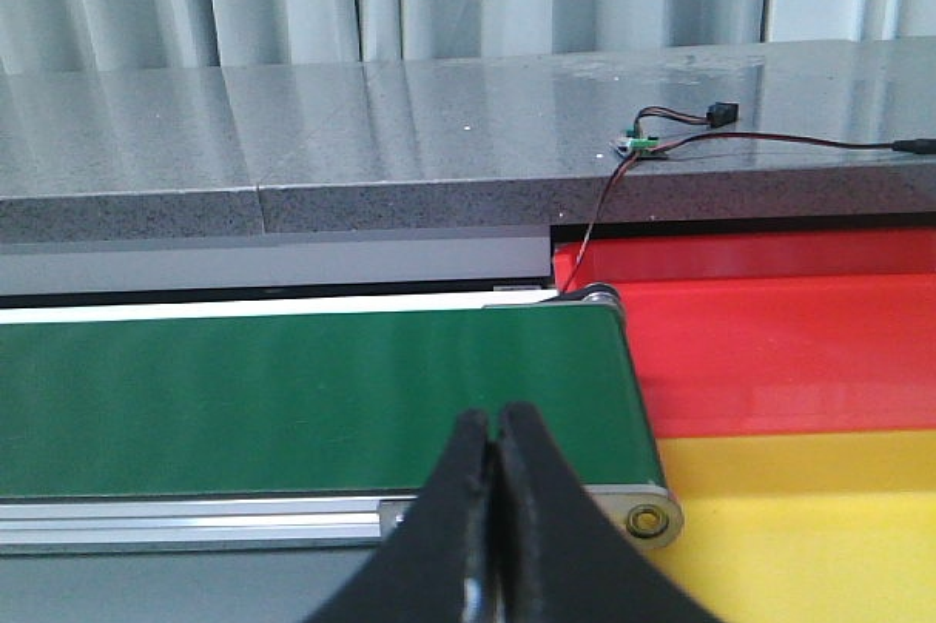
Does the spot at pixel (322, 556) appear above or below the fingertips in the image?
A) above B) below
B) below

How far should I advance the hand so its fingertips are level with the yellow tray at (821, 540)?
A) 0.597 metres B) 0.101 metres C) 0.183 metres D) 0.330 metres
C) 0.183 metres

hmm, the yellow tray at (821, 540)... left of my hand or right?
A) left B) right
B) right

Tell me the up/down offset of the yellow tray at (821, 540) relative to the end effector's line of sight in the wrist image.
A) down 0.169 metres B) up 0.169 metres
A) down 0.169 metres

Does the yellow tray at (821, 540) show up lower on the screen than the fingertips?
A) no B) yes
B) yes

